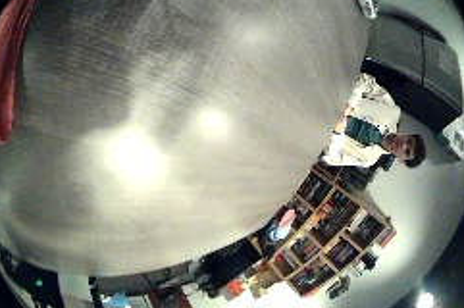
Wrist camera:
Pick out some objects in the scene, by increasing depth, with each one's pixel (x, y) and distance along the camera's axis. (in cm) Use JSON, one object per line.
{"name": "ceiling light", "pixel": [131, 154], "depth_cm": 10.3}
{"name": "ceiling light", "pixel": [214, 124], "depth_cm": 13.3}

